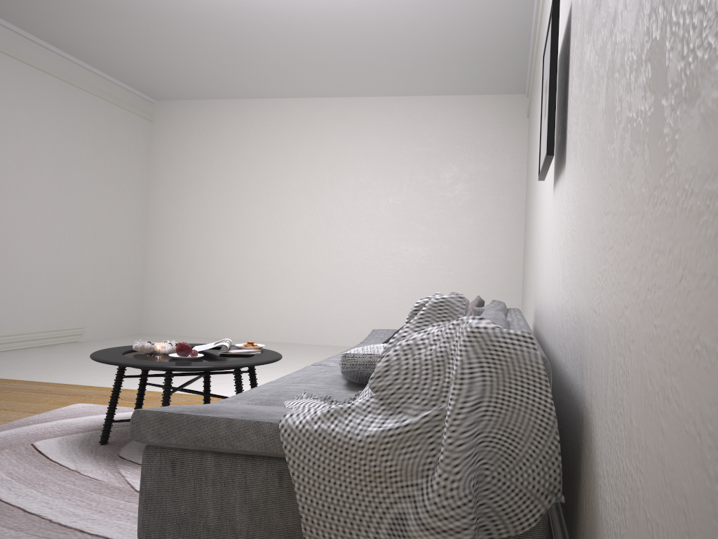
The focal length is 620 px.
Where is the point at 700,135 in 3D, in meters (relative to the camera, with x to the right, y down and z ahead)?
(0.33, -0.14, 0.65)

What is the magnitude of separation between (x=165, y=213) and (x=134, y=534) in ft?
23.2

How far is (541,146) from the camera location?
8.87 feet

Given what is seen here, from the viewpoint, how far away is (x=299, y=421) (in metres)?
1.57

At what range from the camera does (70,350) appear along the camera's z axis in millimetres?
6493

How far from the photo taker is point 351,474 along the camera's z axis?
151cm

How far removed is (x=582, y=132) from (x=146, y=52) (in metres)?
6.17

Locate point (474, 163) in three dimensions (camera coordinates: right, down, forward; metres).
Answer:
(1.12, -1.32, 7.71)

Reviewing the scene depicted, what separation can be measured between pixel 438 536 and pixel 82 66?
7368mm

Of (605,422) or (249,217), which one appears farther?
(249,217)

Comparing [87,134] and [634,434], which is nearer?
[634,434]

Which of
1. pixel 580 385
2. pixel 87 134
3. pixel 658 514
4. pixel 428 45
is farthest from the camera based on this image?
pixel 87 134

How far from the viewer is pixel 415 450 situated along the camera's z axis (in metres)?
1.48

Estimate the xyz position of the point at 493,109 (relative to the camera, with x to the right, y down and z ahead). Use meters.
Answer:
(1.35, -1.98, 7.68)

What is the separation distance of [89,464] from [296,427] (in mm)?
1618

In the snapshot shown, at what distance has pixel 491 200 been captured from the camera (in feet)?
25.1

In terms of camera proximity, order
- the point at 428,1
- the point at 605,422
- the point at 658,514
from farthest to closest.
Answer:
the point at 428,1
the point at 605,422
the point at 658,514

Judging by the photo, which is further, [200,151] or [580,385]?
[200,151]

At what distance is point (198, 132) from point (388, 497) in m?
7.78

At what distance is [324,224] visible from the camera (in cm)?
806

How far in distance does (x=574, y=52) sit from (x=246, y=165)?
673 centimetres

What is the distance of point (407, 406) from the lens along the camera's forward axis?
5.14ft

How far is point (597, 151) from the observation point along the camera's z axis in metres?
1.44
